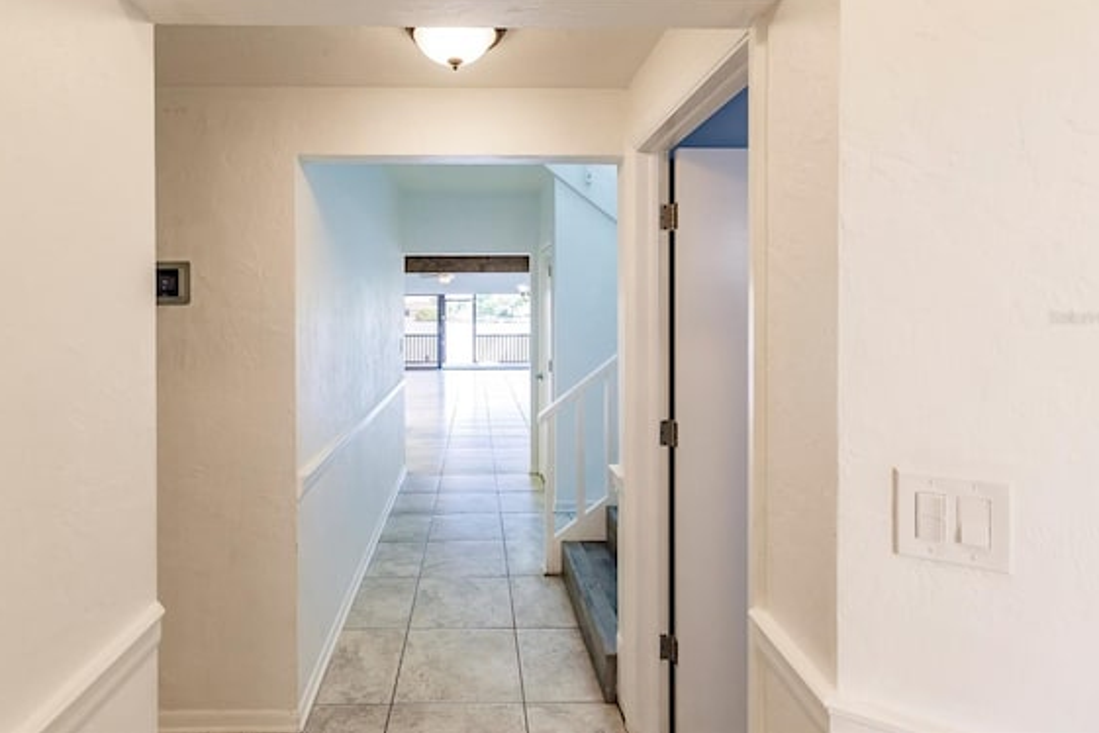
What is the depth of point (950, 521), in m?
0.854
